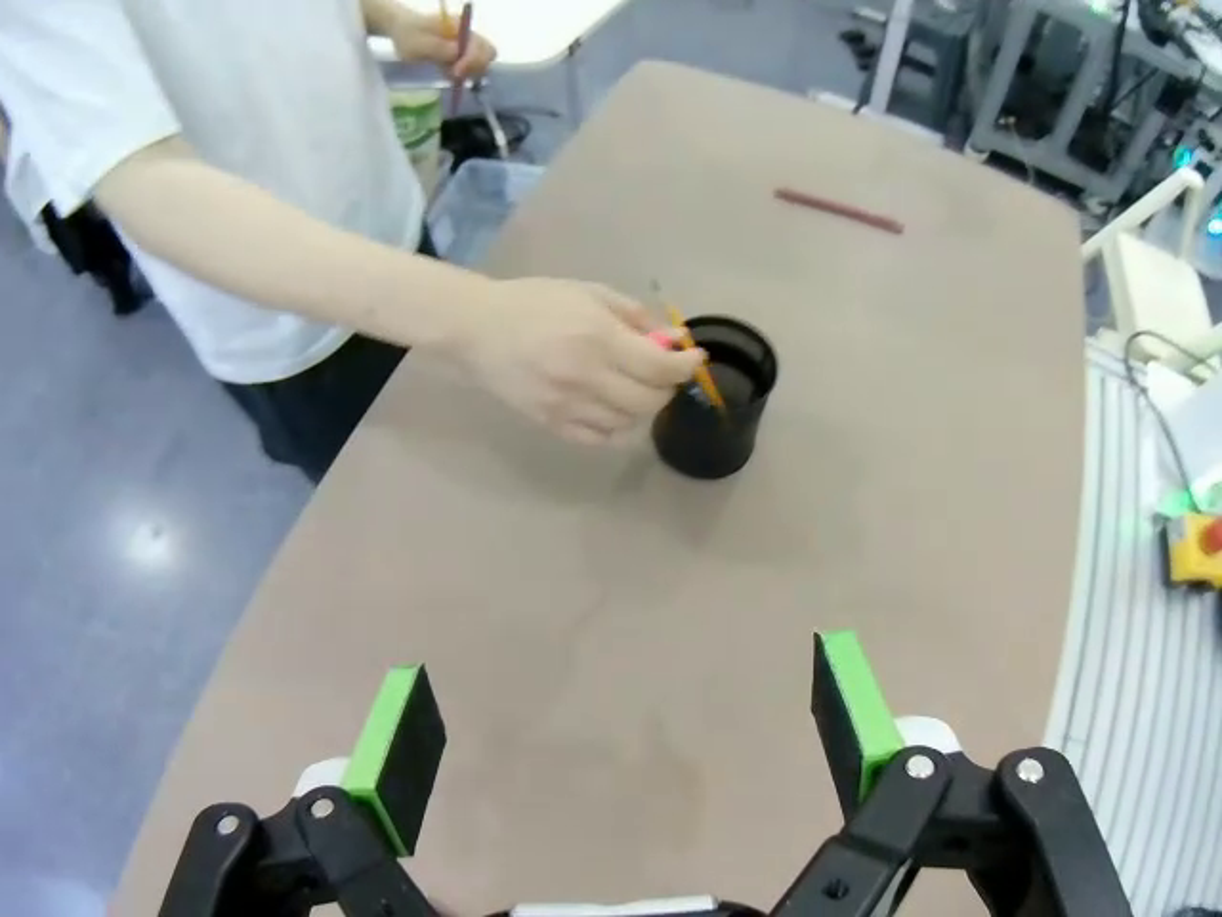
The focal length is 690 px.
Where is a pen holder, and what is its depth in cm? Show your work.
Position in the image: (701, 440)
Opposite edges: (690, 476), (742, 322)
Apparent size = √((742 − 690)² + (476 − 322)²) = 163 px
True size ≈ 12.2 cm
Depth = focal length × true size ÷ apparent size = 690 × 12.2 ÷ 163 = 51.6 cm
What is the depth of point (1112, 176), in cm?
183.3
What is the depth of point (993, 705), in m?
0.45
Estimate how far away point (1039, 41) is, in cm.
199.5
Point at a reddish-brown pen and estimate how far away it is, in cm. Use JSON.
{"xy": [787, 195], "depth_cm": 67.6}
